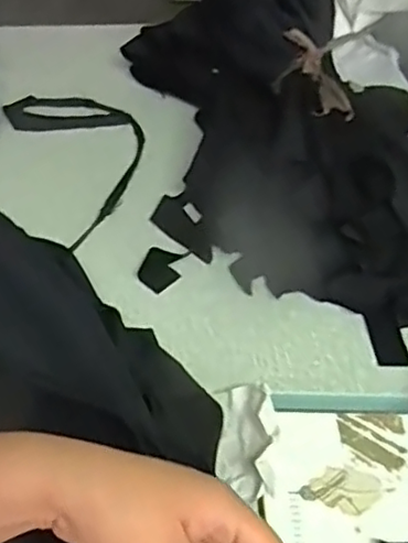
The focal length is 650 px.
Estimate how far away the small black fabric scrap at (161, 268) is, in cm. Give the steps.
Edge pixels: (169, 251), (154, 293)
True span: about 4.3 cm
Apparent span = sqrt((169 - 154)^2 + (293 - 251)^2) = 45 px
Distance = focal length * true span / apparent span = 650 * 4.3 / 45 = 62.1 cm
